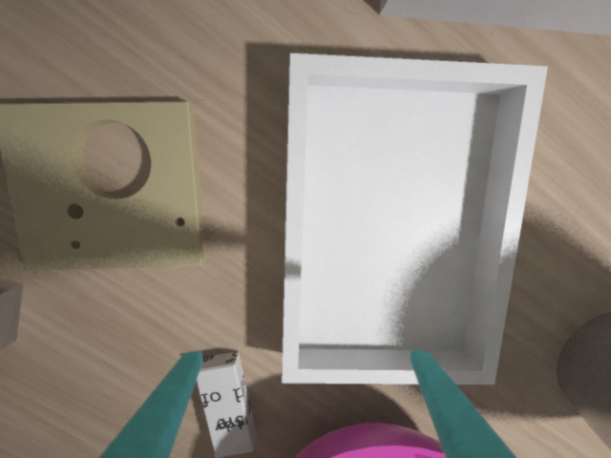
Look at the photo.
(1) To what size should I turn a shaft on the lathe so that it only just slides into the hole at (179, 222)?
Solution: 0.4 cm
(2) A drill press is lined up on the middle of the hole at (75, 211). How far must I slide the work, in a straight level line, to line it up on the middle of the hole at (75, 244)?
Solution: 1.5 cm
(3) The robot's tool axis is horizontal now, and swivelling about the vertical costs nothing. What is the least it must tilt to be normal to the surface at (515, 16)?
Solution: 0 degrees
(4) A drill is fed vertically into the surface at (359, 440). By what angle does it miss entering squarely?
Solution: 73 degrees
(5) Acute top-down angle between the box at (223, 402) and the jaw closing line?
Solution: 82 degrees
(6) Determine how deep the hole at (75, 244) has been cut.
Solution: 0.4 cm
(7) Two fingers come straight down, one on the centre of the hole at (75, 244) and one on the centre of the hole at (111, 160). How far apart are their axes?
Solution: 4.2 cm
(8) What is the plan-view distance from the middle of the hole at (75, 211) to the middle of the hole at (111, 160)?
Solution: 2.8 cm
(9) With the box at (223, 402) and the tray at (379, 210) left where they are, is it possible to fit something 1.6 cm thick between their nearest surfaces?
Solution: Yep
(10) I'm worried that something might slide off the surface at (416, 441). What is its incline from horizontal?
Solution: 73 degrees
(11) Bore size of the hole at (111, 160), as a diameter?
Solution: 3.3 cm
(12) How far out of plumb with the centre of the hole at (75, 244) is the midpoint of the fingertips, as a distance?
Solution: 10.3 cm
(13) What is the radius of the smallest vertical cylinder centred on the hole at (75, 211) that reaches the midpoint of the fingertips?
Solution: 10.5 cm
